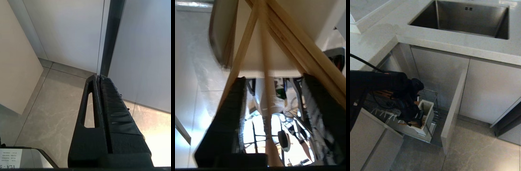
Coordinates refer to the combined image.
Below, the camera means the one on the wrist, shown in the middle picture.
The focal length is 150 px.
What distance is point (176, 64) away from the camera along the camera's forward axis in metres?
0.561

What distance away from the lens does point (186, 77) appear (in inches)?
27.21

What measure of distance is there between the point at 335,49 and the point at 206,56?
0.649m

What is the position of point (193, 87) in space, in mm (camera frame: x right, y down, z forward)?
(-354, 11, 808)

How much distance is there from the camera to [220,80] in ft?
3.431

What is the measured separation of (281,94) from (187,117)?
0.478 m

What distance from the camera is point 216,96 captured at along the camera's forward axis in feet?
3.863

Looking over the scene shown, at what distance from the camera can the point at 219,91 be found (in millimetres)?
1139

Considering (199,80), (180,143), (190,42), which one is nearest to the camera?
(180,143)

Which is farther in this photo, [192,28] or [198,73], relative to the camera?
[198,73]

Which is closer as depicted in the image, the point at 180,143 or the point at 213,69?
the point at 180,143

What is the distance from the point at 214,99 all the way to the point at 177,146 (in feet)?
2.290

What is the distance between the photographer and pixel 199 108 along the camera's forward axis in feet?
3.069

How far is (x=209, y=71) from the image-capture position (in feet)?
3.153

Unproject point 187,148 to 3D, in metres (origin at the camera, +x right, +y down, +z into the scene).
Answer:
(-0.304, 0.263, 0.631)

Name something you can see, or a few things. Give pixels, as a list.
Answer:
- light wooden chopsticks (243,50)
- box (316,16)

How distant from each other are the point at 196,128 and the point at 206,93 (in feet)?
1.181

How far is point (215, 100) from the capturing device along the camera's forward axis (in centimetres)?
121.5
